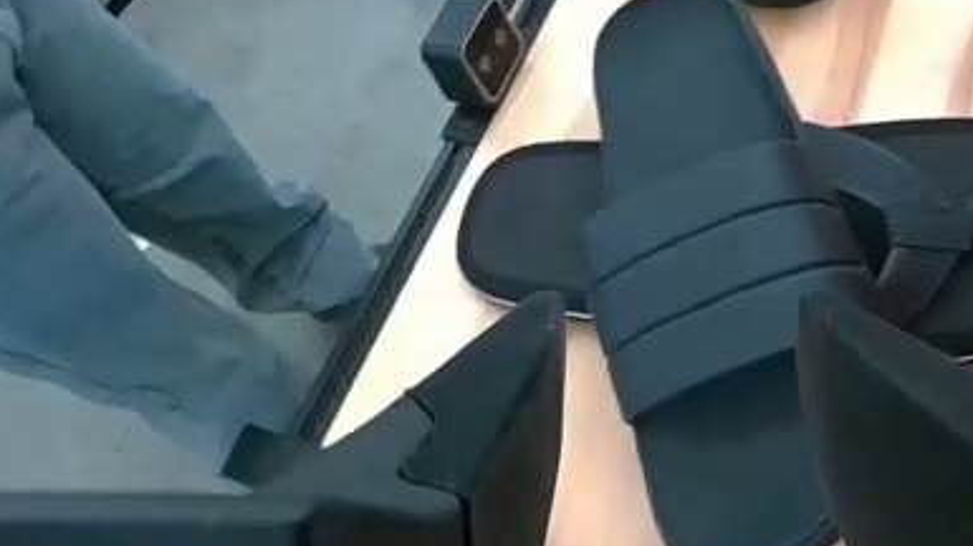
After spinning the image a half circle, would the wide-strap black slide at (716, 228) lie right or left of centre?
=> Left
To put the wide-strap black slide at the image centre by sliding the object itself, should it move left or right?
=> Left
